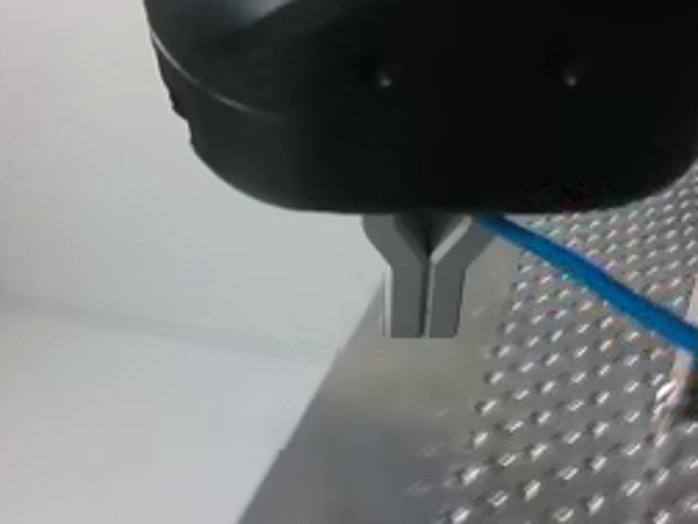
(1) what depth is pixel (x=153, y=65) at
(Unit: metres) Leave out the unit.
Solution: 1.37
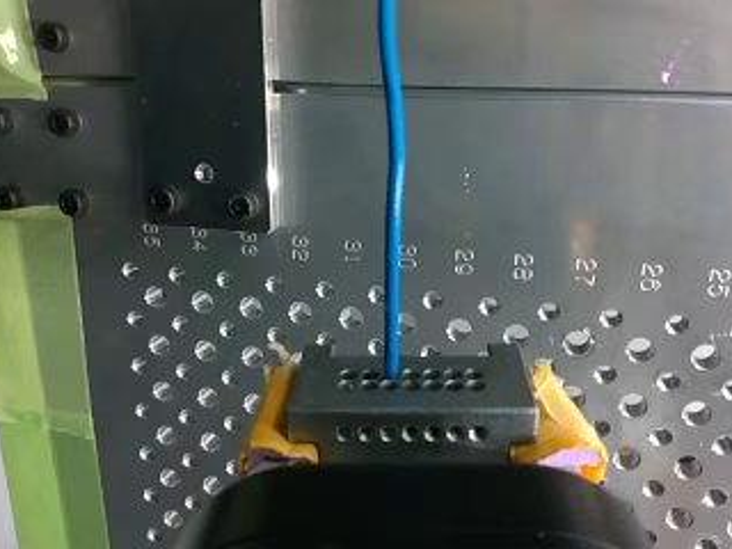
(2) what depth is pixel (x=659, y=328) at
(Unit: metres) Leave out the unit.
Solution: 0.22
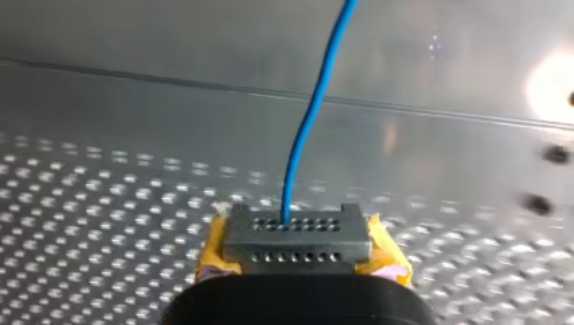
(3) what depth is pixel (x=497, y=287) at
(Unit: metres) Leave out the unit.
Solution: 0.25
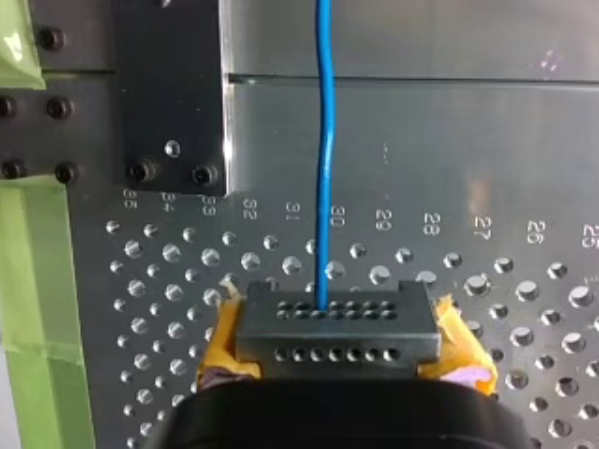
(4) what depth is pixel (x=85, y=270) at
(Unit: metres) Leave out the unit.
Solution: 0.29
